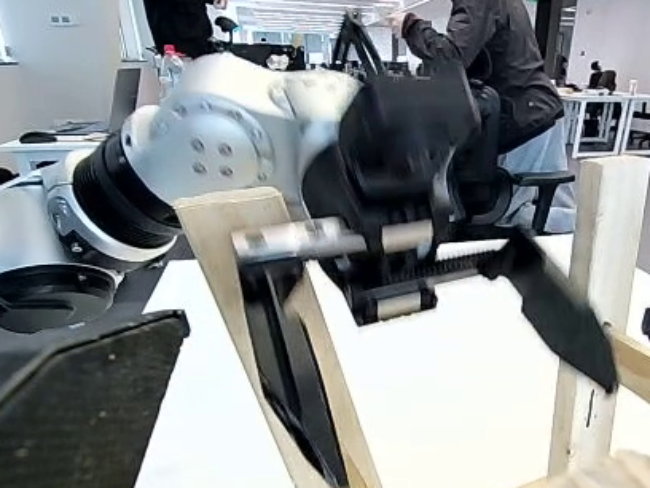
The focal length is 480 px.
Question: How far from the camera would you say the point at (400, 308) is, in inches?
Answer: Depth: 8.0 in.

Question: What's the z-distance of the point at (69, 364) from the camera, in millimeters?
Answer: The point at (69, 364) sits about 73 mm away.

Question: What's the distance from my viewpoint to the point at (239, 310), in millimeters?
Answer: Looks like 193 mm.

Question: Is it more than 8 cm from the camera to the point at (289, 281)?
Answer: yep

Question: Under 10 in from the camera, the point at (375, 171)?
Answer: yep

